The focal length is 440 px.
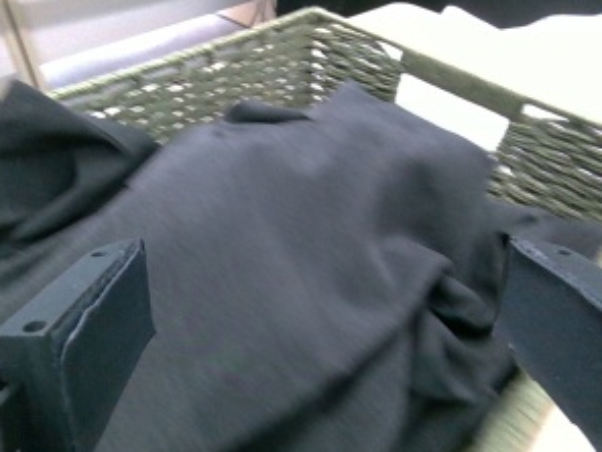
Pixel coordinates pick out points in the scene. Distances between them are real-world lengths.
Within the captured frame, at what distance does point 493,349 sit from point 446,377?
0.90 inches

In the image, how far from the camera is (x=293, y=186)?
18.6 cm

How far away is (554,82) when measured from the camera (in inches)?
21.10

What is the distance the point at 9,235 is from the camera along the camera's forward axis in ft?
0.716

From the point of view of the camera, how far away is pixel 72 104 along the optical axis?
0.798 ft

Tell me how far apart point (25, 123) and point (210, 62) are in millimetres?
130

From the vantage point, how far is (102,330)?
7.4 centimetres

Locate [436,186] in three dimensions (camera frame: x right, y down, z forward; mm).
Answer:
(62, -18, 207)

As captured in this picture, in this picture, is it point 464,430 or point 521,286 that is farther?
point 464,430

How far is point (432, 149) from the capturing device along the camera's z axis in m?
0.211

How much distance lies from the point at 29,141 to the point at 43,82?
50.31 inches

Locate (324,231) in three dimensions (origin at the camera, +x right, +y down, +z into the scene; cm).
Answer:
(0.9, 0.2, 18.1)

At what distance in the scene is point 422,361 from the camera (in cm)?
19.1

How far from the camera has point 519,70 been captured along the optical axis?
552 millimetres

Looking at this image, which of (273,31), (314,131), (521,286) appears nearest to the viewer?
(521,286)

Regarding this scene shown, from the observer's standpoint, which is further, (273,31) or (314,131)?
(273,31)

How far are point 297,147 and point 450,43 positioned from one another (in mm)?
481

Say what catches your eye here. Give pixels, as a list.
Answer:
- dark garment [308, 284]
